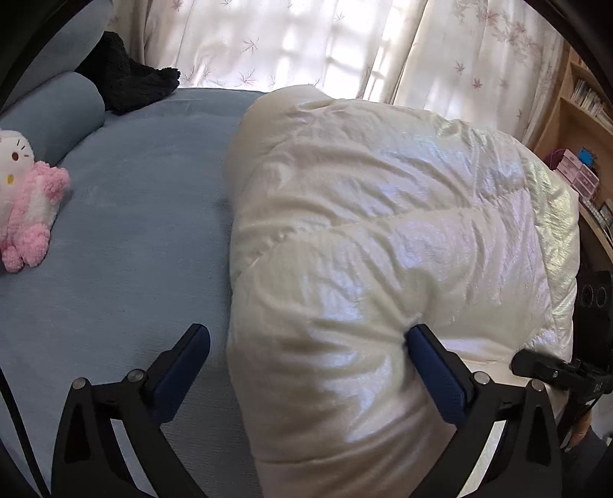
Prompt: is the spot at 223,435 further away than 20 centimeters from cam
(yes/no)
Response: no

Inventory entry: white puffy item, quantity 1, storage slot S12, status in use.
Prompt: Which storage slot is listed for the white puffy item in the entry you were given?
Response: The entry lists storage slot S12.

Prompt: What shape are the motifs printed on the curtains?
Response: Leaf-like

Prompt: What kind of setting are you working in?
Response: A room in a home

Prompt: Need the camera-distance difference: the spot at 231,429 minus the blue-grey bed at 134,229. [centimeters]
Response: -7.6 centimeters

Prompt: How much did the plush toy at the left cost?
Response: I can't tell its price from the photo.

